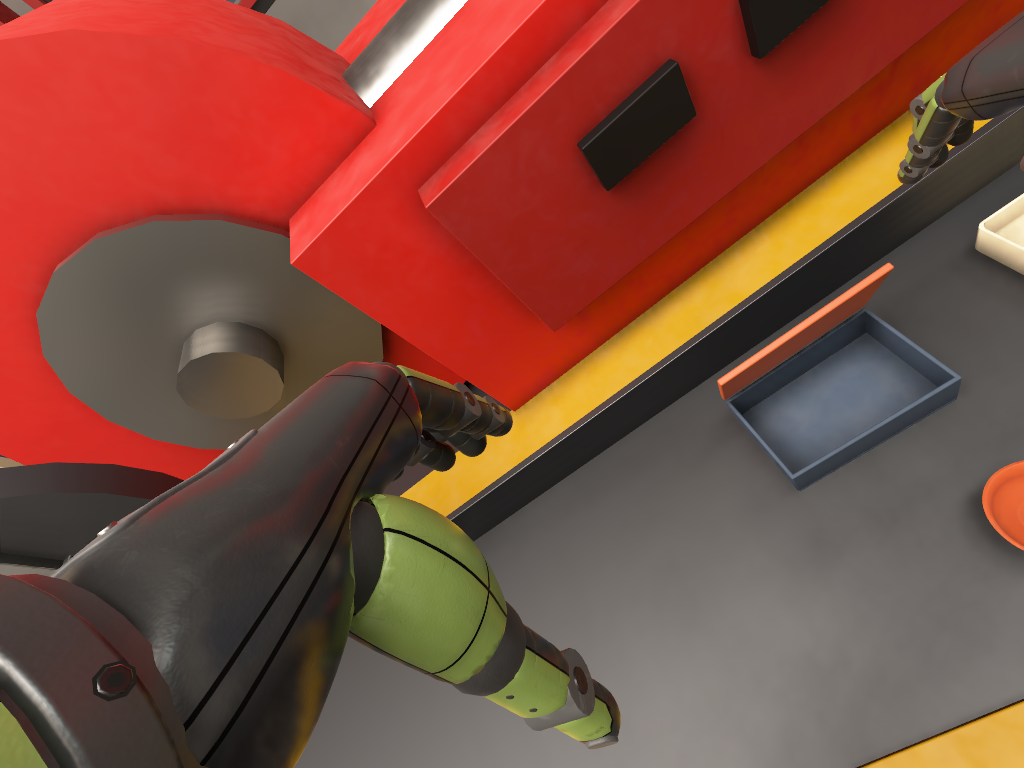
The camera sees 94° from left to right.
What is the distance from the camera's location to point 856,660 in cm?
50.7

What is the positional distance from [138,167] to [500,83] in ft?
1.24

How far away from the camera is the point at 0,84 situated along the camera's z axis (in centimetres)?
41.3

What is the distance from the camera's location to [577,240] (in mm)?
550

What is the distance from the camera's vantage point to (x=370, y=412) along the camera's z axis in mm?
114

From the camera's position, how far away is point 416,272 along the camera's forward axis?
557 mm

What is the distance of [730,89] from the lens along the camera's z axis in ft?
1.58

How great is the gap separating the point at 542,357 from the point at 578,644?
0.42 meters

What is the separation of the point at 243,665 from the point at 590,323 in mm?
677

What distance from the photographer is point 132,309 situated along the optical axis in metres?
0.56

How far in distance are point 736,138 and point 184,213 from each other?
615mm

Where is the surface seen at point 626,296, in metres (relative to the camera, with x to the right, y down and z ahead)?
(0.167, -0.128, 0.695)

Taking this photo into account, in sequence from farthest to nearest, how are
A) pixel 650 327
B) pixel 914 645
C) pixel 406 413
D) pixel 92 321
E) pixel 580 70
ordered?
pixel 650 327 → pixel 92 321 → pixel 914 645 → pixel 580 70 → pixel 406 413

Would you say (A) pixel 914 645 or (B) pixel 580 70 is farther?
(A) pixel 914 645

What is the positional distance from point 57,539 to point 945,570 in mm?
849

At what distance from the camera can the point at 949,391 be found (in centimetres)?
52.4

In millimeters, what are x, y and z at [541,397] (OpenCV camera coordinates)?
(48, 22, 780)

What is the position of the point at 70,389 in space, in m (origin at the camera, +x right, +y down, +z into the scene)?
(-0.562, 0.007, 0.606)

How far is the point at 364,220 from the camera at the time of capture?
1.626 ft

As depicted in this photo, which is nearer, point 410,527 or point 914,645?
point 410,527

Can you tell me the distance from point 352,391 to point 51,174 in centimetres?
57.9

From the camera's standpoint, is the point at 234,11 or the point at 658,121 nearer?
the point at 658,121

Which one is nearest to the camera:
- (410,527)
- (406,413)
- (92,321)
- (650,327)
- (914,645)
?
(410,527)
